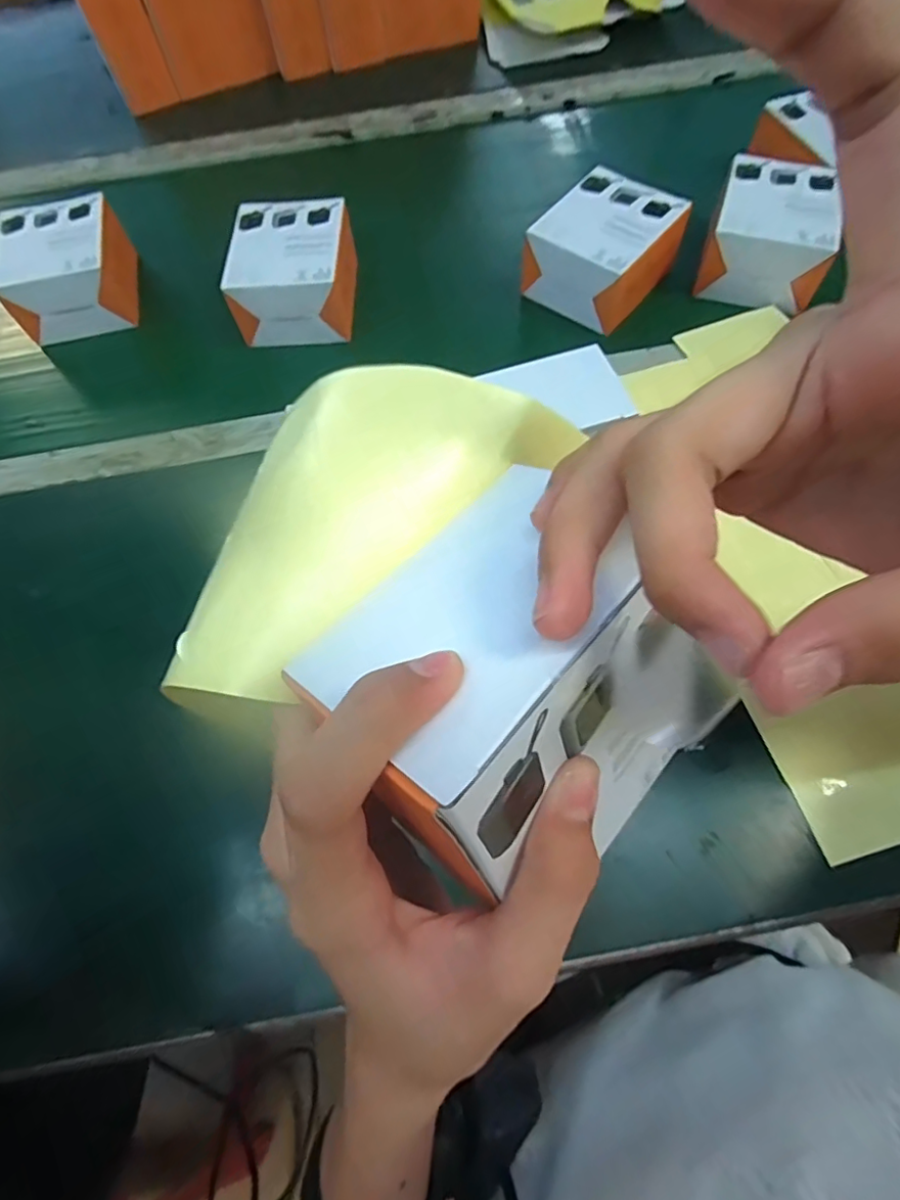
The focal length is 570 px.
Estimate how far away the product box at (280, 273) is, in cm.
54.6
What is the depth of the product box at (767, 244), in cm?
53.3
